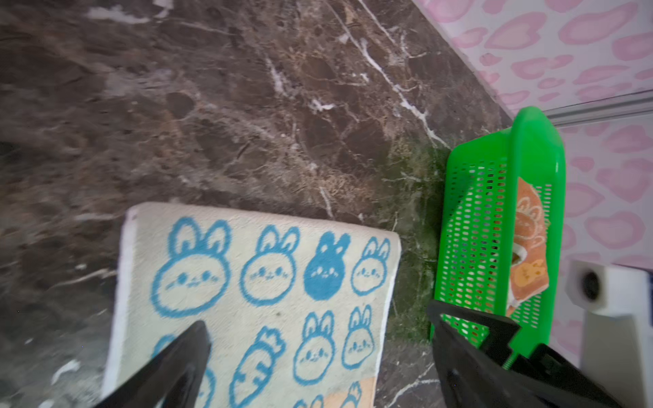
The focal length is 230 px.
Could you estimate how far the spot at 496,200 is from the camera?
~0.282 m.

The spot at 541,308 closer than the spot at 360,139? Reply YES or NO.
NO.

Can you estimate how far the spot at 121,379 is from the spot at 496,200?
~0.385 m.

